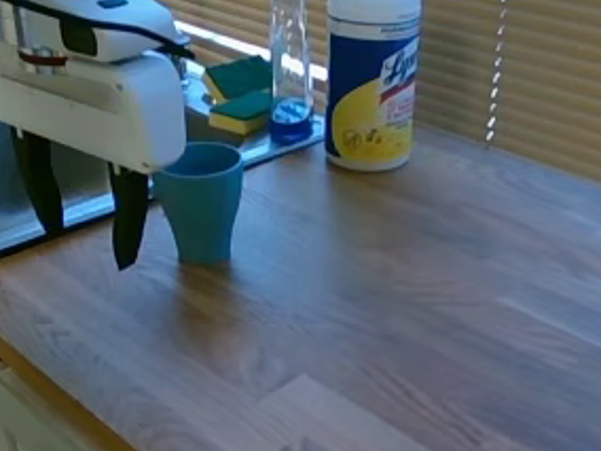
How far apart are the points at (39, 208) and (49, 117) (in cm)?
9.8
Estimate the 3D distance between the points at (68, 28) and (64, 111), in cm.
7.8
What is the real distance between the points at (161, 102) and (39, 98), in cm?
11.3
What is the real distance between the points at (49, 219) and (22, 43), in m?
0.171
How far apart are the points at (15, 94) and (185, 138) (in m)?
0.145
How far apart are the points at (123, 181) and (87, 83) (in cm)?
7.2
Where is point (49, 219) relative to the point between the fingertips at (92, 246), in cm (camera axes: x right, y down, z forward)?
-3.7, -2.3, 0.7
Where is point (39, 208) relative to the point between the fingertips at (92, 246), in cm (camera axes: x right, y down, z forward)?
-4.3, -3.1, 0.1
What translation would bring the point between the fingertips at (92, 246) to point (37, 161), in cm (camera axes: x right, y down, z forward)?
-3.7, -6.5, -2.3
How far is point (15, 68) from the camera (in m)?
0.613
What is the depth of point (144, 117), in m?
0.546
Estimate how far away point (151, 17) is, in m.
0.547
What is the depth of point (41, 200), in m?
0.674
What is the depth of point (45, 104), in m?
0.606
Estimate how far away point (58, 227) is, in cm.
69.8
